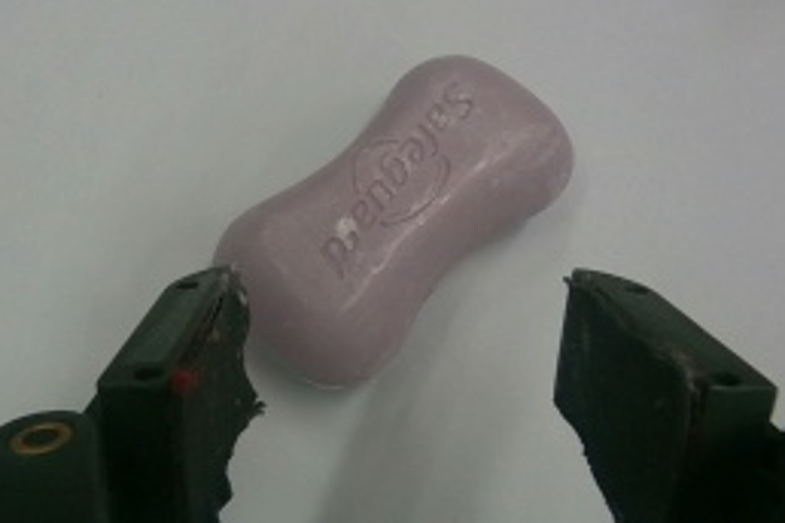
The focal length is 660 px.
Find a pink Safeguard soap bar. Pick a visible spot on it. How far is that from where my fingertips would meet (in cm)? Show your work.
Where the fingertips would meet: pixel (400, 342), depth ≈ 11.4 cm
Pink Safeguard soap bar: pixel (454, 168), depth ≈ 15.3 cm
Forward = object depth - fingertip depth = 15.3 - 11.4 = 3.9 cm
Right of the fingertips ≈ 1.6 cm
Down from the fingertips ≈ -3.8 cm
Total distance = √(forward² + right² + down²) = √(3.9² + 1.6² + (-3.8)²) = 5.7 cm
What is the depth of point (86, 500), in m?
0.061
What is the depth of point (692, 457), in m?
0.072
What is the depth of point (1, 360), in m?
0.174
